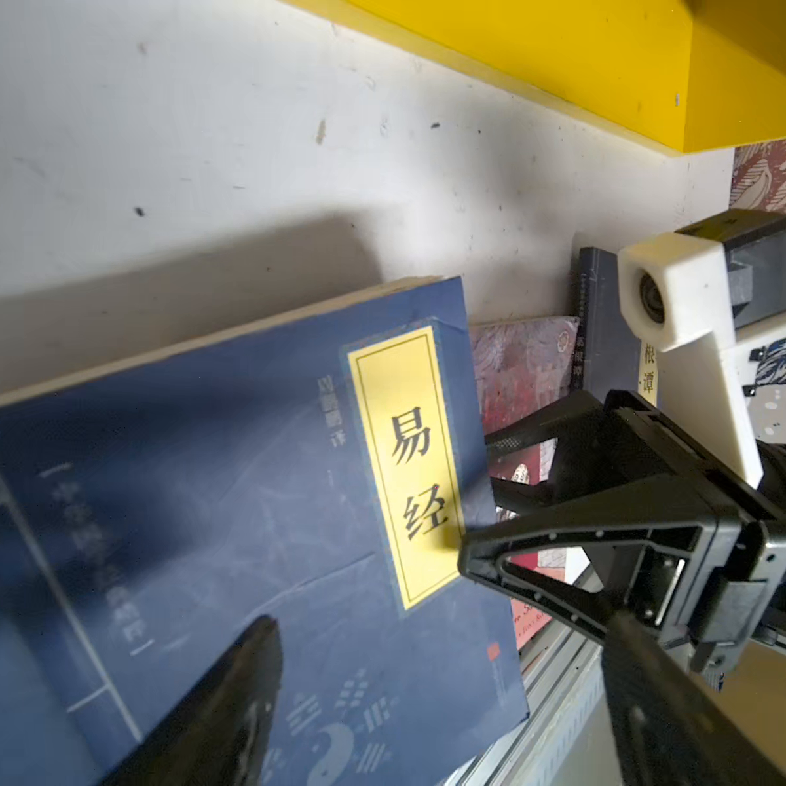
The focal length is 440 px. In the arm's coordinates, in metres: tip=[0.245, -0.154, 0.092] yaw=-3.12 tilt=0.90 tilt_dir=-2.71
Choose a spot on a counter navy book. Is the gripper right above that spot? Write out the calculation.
Counter navy book: pixel (226, 479)
Where the gripper would land: (293, 550)
Error right in the image ~ -0.016 m
Error up in the image ~ 0.024 m
Image right, in the arm's axes = (cos(yaw), sin(yaw)) = (cos(-3.12), sin(-3.12)) = (-1.000, -0.022)
Image up, in the arm's axes = (-sin(yaw), cos(yaw)) = (0.022, -1.000)
Move = error right * image right + error up * image up = -0.016 * (-1.000, -0.022) + 0.024 * (0.022, -1.000) = (0.017, -0.024) m
Goal = tip + move = (0.245, -0.154) + (0.017, -0.024) = (0.262, -0.178) m
Distance to move = sqrt(0.017**2 + (-0.024)**2) = 0.029 m
Lined up (within 0.02 m)? 0.029 >= 0.02, so no
